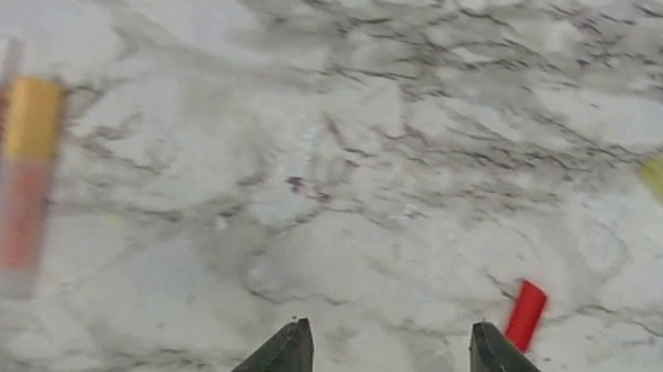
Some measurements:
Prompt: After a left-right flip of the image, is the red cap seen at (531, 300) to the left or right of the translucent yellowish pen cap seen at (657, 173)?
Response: right

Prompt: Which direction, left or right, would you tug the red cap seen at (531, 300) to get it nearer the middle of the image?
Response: left

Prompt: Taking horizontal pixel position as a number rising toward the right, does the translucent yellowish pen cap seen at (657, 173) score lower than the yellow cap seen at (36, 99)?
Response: no

